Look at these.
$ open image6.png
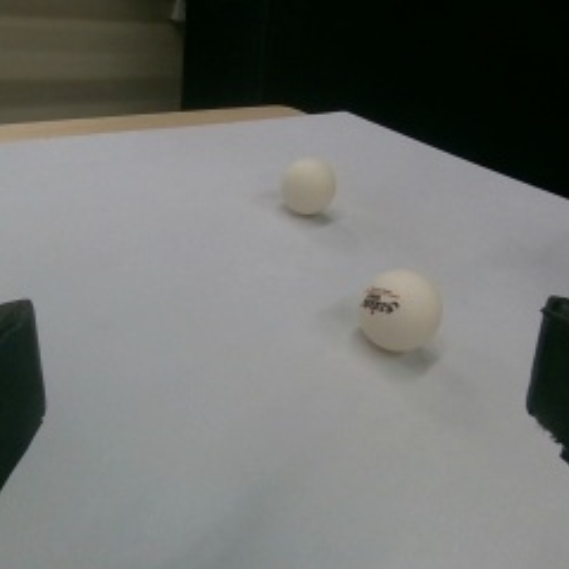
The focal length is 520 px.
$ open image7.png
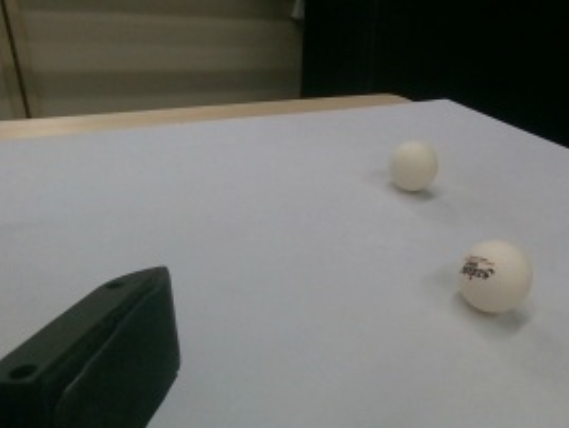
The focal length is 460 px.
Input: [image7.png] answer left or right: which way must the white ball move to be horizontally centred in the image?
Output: Left.
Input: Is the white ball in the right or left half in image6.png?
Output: Right.
